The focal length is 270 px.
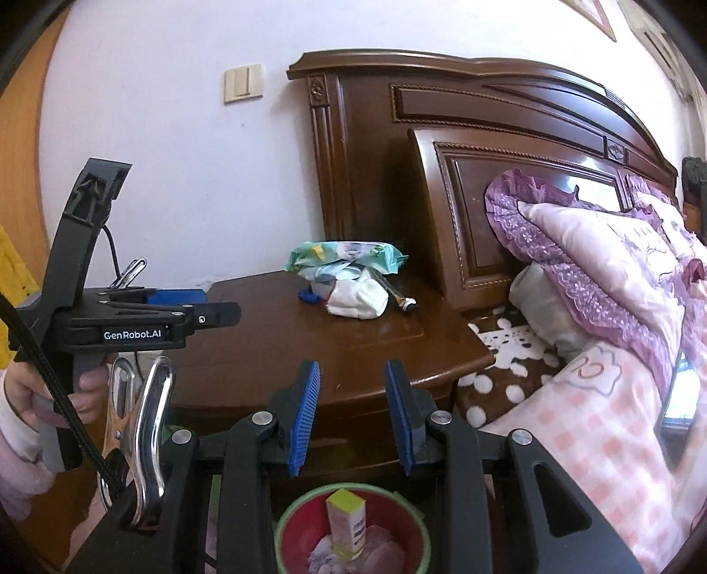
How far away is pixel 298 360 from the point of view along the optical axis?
31.2 cm

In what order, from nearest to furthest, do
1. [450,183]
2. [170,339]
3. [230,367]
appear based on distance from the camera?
[170,339] → [230,367] → [450,183]

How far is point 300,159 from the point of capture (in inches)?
20.24

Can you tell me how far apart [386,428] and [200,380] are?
0.826ft

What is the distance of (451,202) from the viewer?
430 millimetres

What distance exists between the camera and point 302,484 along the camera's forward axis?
394 millimetres

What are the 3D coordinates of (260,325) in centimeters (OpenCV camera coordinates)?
(-14.3, 4.4, 39.5)

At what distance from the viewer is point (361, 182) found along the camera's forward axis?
1.729 ft

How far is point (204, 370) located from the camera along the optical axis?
0.302m

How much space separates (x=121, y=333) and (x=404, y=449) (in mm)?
143

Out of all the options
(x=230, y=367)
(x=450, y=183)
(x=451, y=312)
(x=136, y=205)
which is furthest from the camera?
(x=136, y=205)

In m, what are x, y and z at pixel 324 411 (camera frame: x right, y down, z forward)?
(-0.030, 0.115, 0.254)

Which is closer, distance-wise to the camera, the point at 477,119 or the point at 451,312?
the point at 451,312

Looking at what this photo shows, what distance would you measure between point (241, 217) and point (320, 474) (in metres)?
0.538

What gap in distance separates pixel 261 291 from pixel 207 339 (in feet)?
0.544

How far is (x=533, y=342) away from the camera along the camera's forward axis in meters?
0.371

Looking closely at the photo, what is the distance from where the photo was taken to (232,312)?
0.192 meters

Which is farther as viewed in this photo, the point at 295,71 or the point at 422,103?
the point at 422,103

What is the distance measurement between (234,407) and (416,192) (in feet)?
1.460

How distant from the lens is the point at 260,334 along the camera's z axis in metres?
0.370

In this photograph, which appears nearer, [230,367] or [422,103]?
[230,367]

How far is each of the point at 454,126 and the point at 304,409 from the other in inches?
24.59

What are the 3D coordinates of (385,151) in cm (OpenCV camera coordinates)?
(6.4, -30.1, 50.3)
